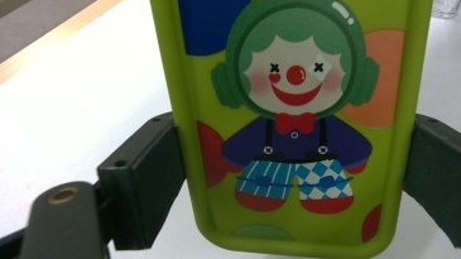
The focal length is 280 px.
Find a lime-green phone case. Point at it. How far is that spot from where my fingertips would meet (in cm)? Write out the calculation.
Where the fingertips would meet: pixel (291, 125), depth ≈ 11.4 cm
Lime-green phone case: pixel (292, 32), depth ≈ 6.9 cm
Forward = object depth − fingertip depth = 6.9 − 11.4 = -4.5 cm
Right of the fingertips ≈ -0.3 cm
Down from the fingertips ≈ -2.6 cm
Total distance = √(forward² + right² + down²) = √((-4.5)² + (-0.3)² + (-2.6)²) = 5.2 cm
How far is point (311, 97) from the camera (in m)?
0.076
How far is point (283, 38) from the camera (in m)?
0.070
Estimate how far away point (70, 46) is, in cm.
32.2
